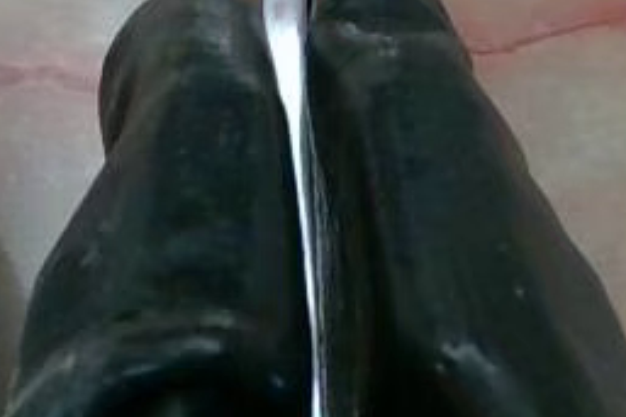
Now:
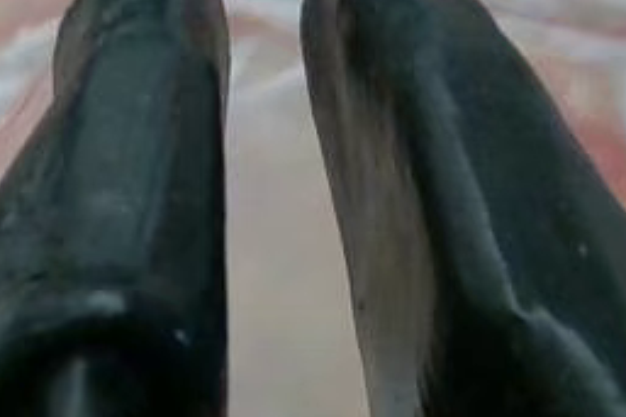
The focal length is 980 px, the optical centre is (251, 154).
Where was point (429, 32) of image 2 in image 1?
on the gripper
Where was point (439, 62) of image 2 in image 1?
on the gripper
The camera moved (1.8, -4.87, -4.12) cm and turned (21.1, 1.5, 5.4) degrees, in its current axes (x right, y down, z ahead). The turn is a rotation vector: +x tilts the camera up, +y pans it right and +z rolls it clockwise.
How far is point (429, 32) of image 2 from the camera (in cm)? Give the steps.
Match in image 1: it moves with the camera, so can't triangulate
Depth by eye: about 7.9 cm
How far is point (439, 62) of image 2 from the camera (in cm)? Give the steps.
Match in image 1: it moves with the camera, so can't triangulate
Depth by eye: about 7.5 cm
